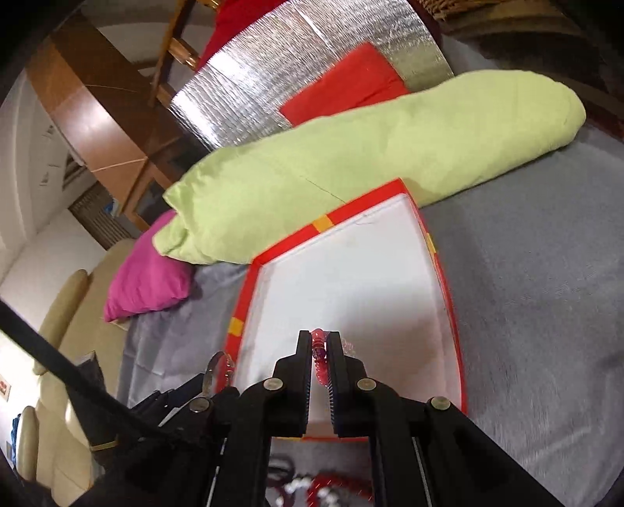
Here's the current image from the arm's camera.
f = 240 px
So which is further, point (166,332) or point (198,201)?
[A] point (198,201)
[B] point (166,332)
B
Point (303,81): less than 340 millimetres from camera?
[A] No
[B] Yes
A
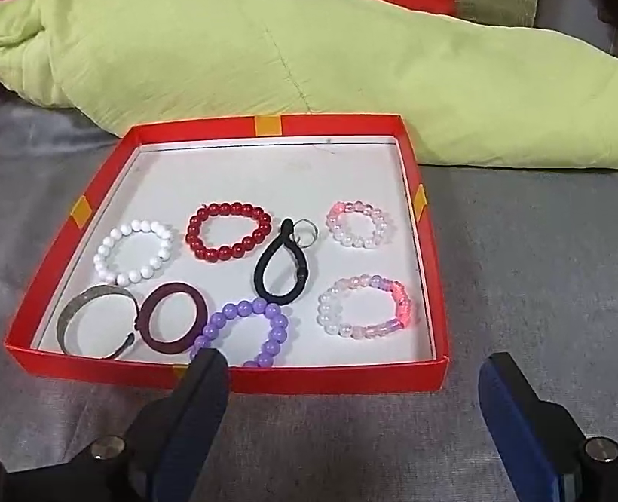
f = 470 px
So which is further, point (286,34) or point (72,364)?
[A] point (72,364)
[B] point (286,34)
B
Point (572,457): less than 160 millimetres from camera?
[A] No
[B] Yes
B
